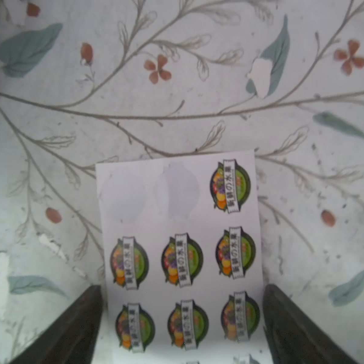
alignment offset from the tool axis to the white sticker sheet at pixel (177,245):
left by 0.004 m, then up by 0.021 m
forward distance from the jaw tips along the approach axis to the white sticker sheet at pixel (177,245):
0.008 m
